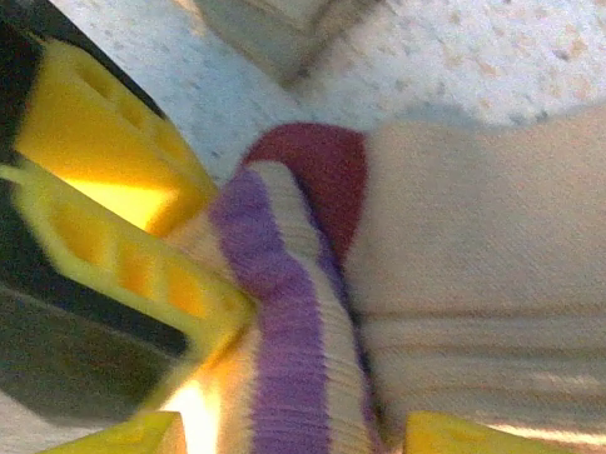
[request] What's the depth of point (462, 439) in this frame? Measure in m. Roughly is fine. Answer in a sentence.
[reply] Point (462, 439) has a depth from the camera of 0.08 m.
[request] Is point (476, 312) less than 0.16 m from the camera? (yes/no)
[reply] Yes.
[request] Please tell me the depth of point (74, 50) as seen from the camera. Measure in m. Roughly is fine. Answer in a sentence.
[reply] The estimated depth of point (74, 50) from the camera is 0.11 m.
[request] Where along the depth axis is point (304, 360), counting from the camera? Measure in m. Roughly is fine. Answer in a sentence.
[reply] The depth of point (304, 360) is 0.09 m.
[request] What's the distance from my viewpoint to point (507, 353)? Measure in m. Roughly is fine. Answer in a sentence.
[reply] Seen from the camera, point (507, 353) lies at a depth of 0.10 m.
